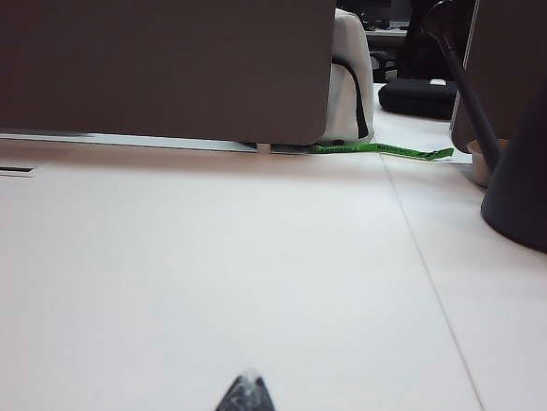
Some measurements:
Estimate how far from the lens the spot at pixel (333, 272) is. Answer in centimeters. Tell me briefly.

41.5 centimeters from the camera.

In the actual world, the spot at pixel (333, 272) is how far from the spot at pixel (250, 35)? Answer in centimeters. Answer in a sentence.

I'd say 38.5 centimeters.

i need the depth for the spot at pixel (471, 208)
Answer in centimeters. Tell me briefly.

Close to 54.7 centimeters.

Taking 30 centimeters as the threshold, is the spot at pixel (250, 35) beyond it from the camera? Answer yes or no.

yes

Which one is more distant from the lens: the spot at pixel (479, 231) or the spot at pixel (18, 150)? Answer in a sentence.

The spot at pixel (18, 150) sits farther back.

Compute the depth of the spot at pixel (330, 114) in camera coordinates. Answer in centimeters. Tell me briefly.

Maybe 71.8 centimeters.

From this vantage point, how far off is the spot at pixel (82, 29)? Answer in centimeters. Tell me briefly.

Roughly 64.3 centimeters.

